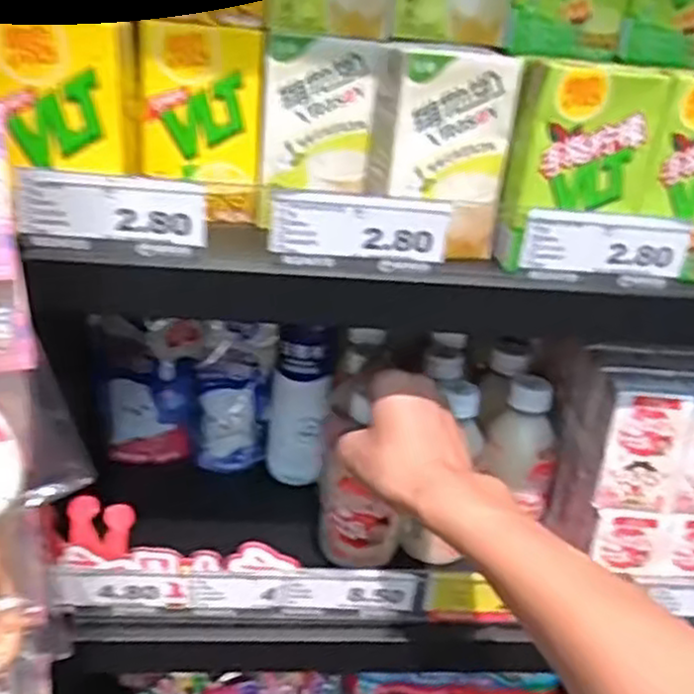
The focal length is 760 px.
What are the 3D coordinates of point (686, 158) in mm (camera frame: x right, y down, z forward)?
(177, -98, 395)

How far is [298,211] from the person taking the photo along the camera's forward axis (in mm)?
381

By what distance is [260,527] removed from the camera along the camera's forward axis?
681mm

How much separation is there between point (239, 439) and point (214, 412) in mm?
31

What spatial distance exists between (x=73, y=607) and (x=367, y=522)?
19.8cm

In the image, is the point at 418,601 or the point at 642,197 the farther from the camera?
the point at 418,601

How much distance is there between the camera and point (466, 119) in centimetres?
39.3

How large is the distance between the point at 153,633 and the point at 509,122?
38.8 centimetres

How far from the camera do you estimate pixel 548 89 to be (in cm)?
37.0

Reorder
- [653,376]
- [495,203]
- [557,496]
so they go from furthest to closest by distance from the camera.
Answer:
1. [557,496]
2. [653,376]
3. [495,203]

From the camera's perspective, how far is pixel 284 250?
390mm

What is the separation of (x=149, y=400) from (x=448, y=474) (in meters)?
0.30

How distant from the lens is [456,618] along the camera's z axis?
505mm

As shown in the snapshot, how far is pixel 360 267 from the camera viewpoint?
0.40 m

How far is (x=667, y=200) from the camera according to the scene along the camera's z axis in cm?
40.2

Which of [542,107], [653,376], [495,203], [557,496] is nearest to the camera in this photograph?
[542,107]

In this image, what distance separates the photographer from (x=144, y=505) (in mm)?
682

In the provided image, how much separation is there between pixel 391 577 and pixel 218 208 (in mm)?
258

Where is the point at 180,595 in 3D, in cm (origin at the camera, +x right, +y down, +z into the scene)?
(-10.6, 15.8, 48.0)

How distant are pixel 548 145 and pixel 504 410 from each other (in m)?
0.24

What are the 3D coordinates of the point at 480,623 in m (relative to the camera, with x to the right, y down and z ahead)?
(0.088, 0.183, 0.500)

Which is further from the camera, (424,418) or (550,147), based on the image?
(424,418)

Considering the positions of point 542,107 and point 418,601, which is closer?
point 542,107
